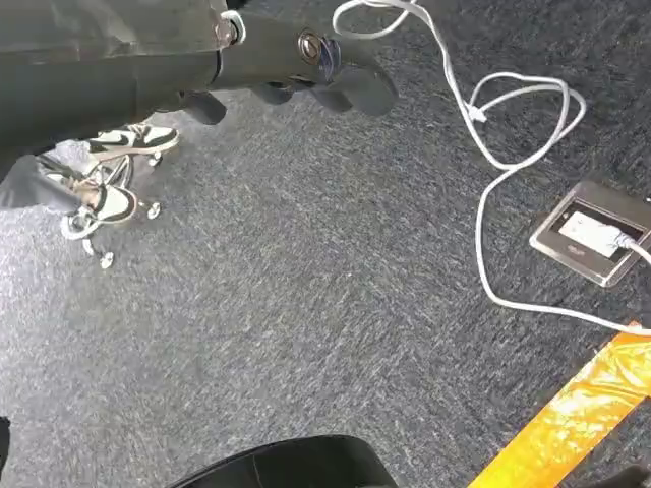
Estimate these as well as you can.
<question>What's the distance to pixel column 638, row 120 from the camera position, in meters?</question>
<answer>0.535</answer>
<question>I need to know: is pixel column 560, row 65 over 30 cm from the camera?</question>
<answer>yes</answer>
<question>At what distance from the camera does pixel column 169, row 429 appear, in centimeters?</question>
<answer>72.8</answer>
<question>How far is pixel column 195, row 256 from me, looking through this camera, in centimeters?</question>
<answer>86.0</answer>
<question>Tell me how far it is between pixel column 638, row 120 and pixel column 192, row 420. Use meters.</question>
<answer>0.754</answer>
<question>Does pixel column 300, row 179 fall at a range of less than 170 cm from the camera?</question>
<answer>yes</answer>
